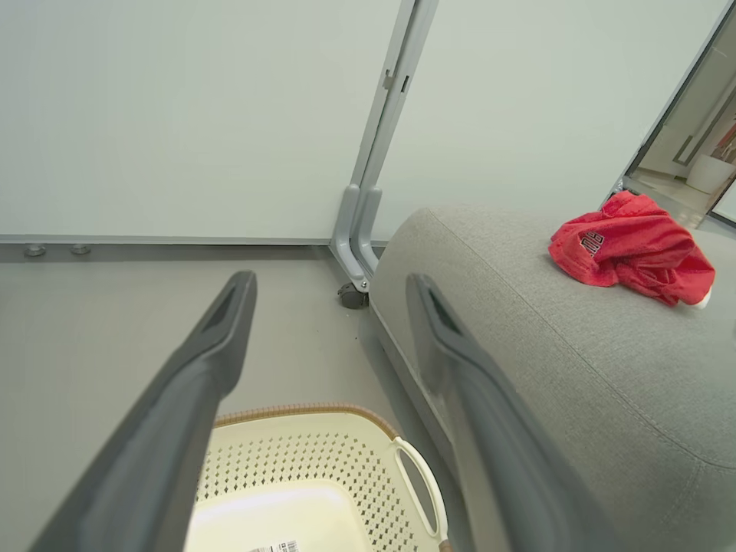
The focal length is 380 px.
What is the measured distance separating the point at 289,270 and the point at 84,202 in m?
0.465

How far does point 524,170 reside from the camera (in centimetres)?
114.4

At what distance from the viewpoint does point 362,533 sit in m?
0.507

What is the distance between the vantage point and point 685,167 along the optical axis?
4.143 metres

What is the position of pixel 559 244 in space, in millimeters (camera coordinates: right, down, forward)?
(253, -42, 535)

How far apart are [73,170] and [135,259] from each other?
0.771 ft

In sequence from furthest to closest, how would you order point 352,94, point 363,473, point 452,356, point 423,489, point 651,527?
point 352,94 > point 423,489 > point 363,473 > point 651,527 > point 452,356

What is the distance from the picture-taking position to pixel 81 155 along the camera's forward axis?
1.995 ft

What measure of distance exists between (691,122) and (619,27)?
3.866 metres

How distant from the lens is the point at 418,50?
786mm

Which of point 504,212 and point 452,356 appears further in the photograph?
point 504,212

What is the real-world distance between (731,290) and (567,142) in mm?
659

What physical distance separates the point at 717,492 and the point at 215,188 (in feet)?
2.736

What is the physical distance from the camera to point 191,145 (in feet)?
2.252

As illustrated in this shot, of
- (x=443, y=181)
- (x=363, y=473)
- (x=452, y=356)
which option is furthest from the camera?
(x=443, y=181)

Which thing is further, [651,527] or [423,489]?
[423,489]

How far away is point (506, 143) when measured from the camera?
1049 millimetres

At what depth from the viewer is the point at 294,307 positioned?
2.746ft

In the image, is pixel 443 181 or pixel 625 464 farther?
pixel 443 181

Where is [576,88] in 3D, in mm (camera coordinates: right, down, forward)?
(549, -496, 1042)

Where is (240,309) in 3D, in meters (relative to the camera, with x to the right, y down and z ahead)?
(-0.030, 0.008, 0.088)

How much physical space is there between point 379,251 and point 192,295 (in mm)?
520

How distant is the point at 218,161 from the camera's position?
730 millimetres
